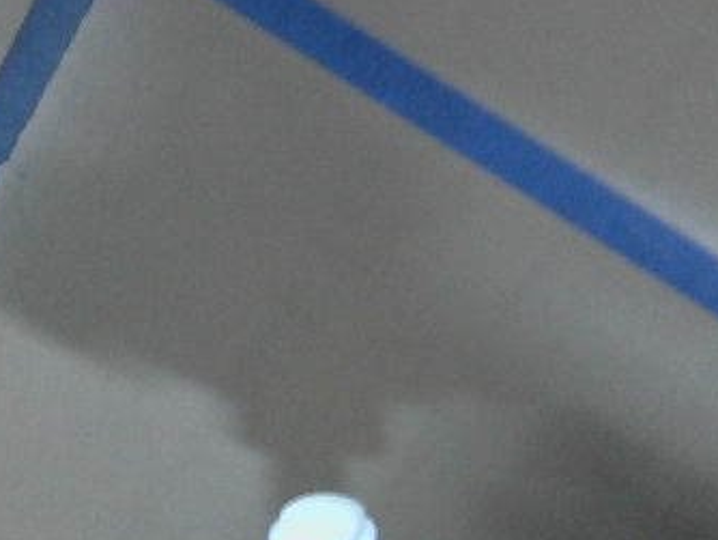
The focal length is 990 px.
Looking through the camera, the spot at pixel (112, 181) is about 199 millimetres away.
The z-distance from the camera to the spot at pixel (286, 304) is 205 millimetres.
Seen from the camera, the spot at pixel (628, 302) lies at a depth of 208 millimetres.
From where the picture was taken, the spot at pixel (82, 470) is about 210 millimetres away.
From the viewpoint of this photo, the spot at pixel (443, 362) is 209 millimetres away.
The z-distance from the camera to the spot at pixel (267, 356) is 207 millimetres.
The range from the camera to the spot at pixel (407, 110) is 199 millimetres.
